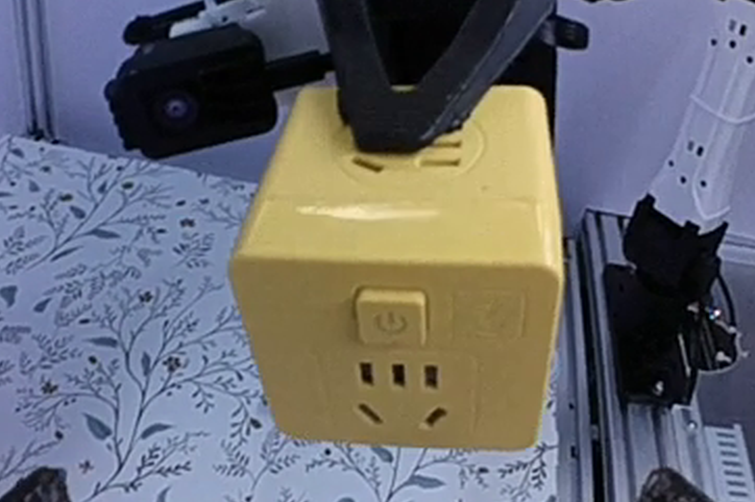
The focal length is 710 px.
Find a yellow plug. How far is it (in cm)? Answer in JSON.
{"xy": [397, 278], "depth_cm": 11.8}
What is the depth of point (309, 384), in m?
0.14
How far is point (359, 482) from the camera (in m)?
0.48
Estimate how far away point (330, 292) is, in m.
0.12
